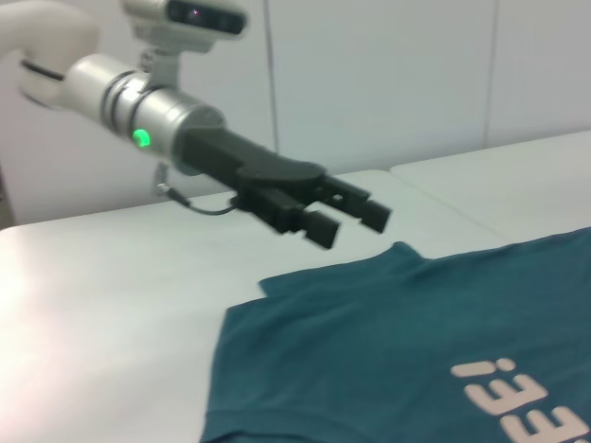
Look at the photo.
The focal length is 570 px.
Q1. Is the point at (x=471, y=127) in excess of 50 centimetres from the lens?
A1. Yes

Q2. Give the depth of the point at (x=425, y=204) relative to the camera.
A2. 80.3 centimetres

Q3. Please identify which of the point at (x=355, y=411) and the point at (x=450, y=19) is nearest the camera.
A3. The point at (x=355, y=411)

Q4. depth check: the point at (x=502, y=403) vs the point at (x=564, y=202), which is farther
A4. The point at (x=564, y=202)

